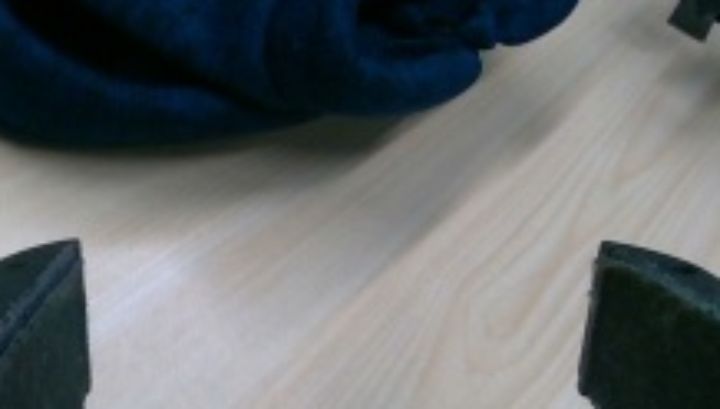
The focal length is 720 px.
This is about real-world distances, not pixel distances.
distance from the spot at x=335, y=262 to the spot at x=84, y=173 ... 7 cm
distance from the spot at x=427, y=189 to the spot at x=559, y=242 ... 5 cm
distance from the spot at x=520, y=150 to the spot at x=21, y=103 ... 17 cm
